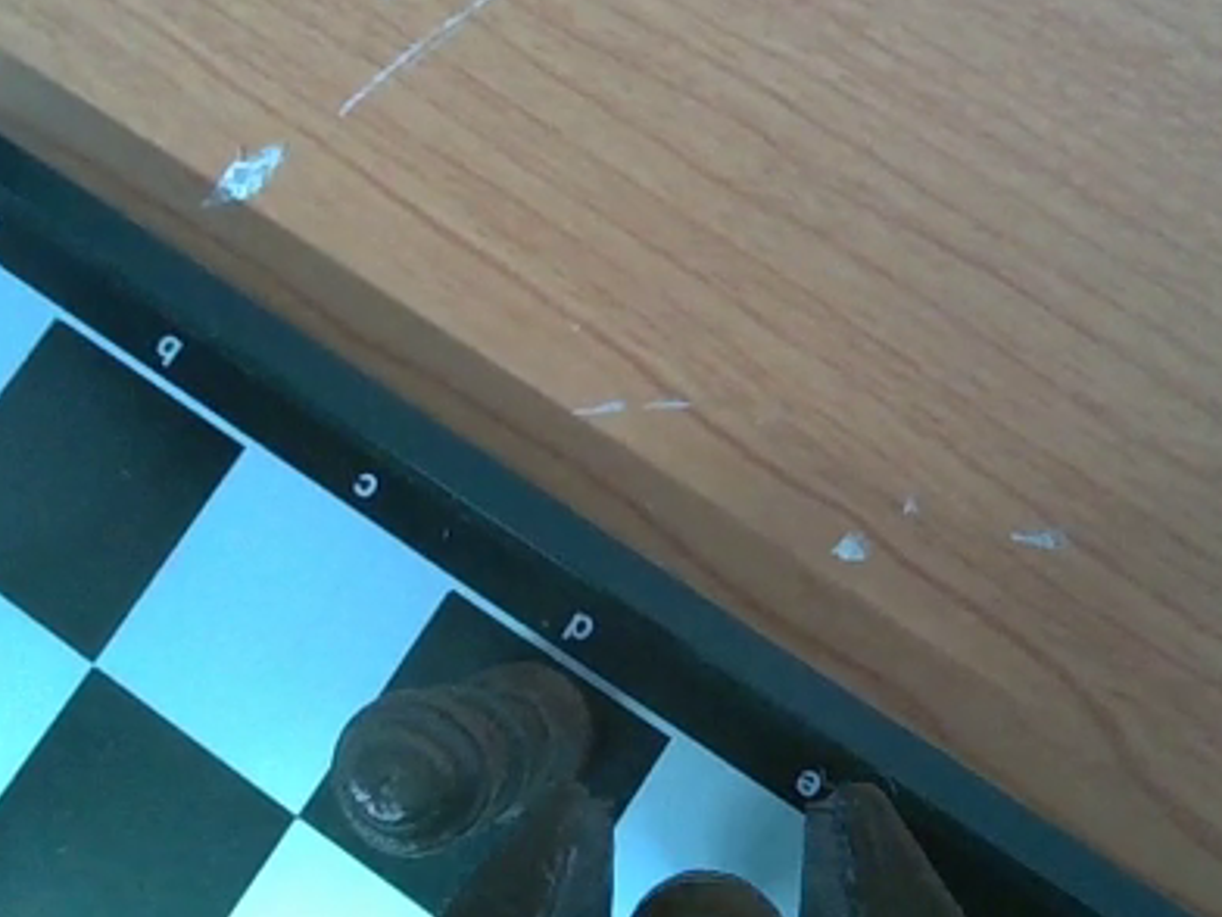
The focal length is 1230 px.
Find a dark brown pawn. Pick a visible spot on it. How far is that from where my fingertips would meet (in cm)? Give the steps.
Where the fingertips would meet: at (716, 855), depth ~ 9.5 cm
Dark brown pawn: at (447, 759), depth ~ 9.6 cm
Forward = object depth - fingertip depth = 9.6 - 9.5 = 0.1 cm
Right of the fingertips ~ -2.1 cm
Down from the fingertips ~ -0.7 cm
Total distance = sqrt(forward**2 + right**2 + down**2) = sqrt(0.1**2 + (-2.1)**2 + (-0.7)**2) = 2.2 cm
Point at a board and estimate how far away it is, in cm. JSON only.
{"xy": [73, 550], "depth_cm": 14.9}
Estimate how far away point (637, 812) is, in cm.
13.9
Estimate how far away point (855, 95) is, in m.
0.172
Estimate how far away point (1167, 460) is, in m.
0.160
